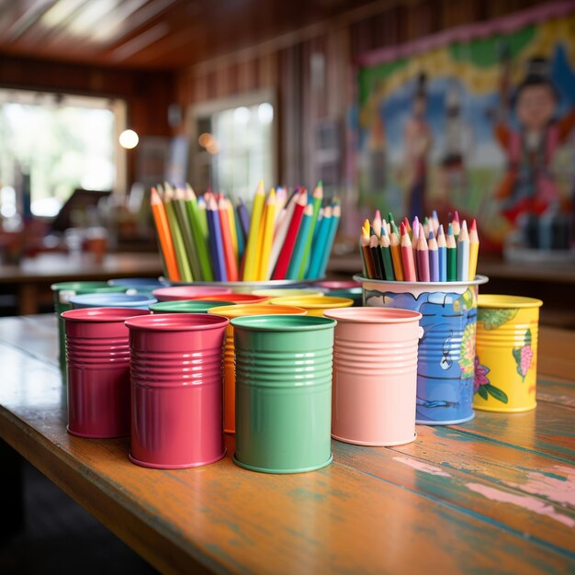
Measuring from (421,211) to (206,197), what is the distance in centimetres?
349

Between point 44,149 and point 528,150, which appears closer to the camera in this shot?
point 528,150

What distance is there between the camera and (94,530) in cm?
215

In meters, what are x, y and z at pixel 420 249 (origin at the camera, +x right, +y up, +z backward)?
(0.15, 0.04, -0.82)

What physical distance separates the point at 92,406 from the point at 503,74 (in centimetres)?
365

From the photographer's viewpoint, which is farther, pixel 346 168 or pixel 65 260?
pixel 346 168

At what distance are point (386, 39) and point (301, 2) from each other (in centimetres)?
61

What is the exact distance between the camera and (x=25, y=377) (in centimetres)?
111

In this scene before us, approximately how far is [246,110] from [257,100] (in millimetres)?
265

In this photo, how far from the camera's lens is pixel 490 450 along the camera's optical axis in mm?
736

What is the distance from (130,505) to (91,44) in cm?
592

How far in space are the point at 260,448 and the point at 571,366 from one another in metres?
0.73

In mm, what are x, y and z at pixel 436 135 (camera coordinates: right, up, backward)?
(908, 925, -4289)

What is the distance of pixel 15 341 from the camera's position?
148 cm

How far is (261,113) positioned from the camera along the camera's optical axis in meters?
5.91

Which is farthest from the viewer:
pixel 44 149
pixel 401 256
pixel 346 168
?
pixel 44 149

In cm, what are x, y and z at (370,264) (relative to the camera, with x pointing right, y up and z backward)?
(10, 3, -87)

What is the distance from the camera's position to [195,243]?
1.14 metres

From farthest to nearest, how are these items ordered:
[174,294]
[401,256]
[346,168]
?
[346,168] → [174,294] → [401,256]

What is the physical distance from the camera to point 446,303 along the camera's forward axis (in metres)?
0.82

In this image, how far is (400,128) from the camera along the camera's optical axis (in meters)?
4.52

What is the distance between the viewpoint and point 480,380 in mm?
902

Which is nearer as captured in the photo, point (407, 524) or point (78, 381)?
point (407, 524)
